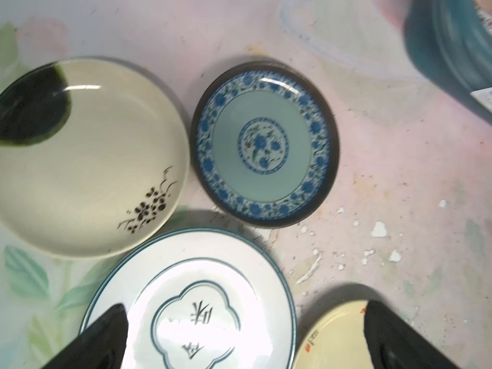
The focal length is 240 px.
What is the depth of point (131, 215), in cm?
21.1
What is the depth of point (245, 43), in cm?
25.5
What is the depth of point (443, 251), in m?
0.30
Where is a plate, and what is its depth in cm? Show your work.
Position in the image: (82, 153)
Opposite edges: (78, 59), (86, 257)
Apparent span = sqrt((86 - 78)^2 + (257 - 59)^2) = 198 px
Actual span ≈ 15.3 cm
Depth = focal length * actual span / apparent span = 240 * 15.3 / 198 = 18.5 cm
